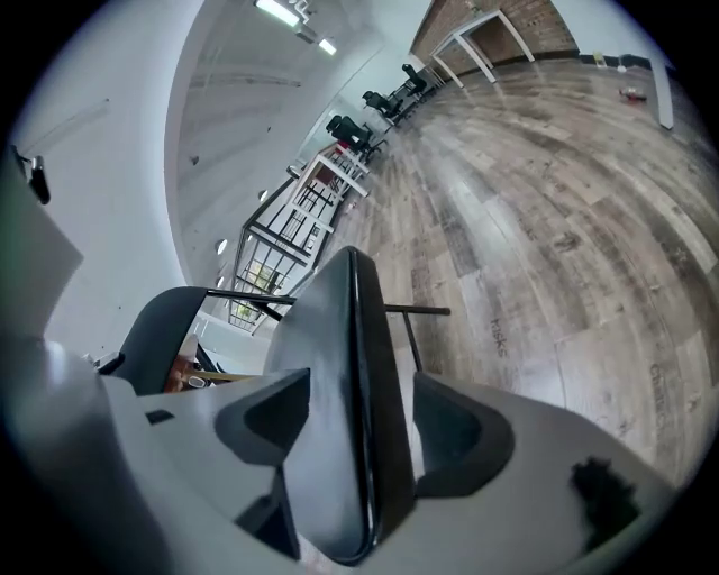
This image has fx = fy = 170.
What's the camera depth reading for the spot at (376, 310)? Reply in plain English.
I'd say 0.185 m.
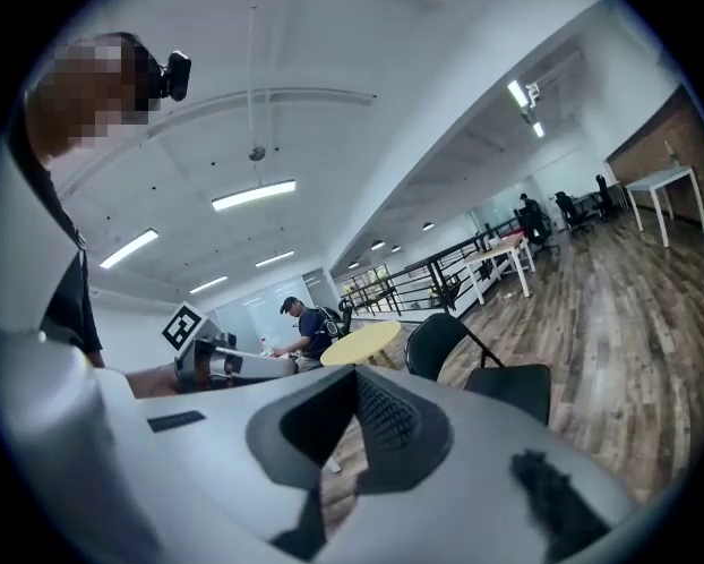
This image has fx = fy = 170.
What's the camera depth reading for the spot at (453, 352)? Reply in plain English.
I'd say 1.555 m.
